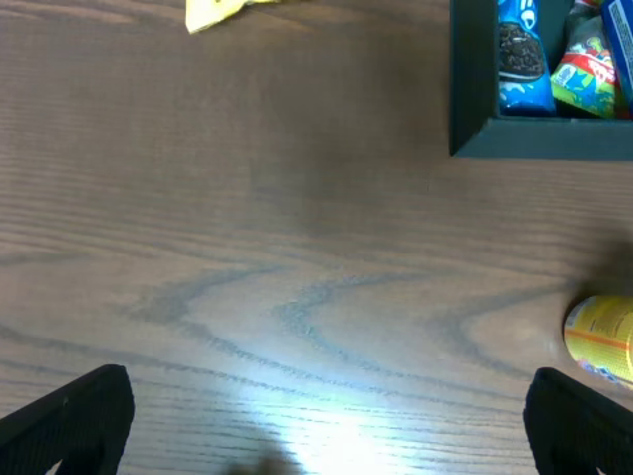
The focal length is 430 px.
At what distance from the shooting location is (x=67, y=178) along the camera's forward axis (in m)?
0.322

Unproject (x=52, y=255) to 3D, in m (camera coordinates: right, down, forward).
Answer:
(-0.195, 0.013, 0.317)

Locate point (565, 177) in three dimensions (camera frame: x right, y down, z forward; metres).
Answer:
(0.182, -0.044, 0.307)

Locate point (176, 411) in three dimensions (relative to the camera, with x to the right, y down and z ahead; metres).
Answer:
(-0.100, 0.123, 0.305)

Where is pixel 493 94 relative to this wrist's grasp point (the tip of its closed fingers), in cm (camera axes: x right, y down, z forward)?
(9.5, -11.1, 13.4)

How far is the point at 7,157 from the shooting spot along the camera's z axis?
325 mm

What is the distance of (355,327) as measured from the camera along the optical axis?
0.305 m

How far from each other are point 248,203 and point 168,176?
64 mm

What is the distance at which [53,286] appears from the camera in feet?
1.035

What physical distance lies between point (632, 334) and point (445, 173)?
152mm

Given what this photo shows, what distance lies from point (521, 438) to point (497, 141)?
0.205 m

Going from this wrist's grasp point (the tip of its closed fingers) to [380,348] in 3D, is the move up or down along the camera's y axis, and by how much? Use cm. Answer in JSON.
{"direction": "down", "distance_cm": 4.5}

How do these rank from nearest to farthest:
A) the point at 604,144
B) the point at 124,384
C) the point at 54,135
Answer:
the point at 124,384 → the point at 604,144 → the point at 54,135

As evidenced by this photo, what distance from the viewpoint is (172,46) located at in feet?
1.073

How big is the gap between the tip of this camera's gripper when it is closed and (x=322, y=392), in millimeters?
220

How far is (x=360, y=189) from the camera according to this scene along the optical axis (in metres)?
0.312

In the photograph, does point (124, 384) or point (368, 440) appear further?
point (368, 440)

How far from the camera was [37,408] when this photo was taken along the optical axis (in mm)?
72

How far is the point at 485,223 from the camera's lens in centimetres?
30.7

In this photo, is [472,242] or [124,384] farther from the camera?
[472,242]

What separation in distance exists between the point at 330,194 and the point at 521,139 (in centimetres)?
13.1

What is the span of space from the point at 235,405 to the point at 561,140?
281 millimetres

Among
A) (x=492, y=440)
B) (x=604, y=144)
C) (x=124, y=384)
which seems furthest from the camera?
(x=492, y=440)

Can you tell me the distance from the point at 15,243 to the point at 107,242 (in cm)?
7.0

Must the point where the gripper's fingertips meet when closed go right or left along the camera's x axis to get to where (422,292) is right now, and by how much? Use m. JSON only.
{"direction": "right", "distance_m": 0.075}

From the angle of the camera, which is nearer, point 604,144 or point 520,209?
point 604,144

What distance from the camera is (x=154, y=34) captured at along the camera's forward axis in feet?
1.077
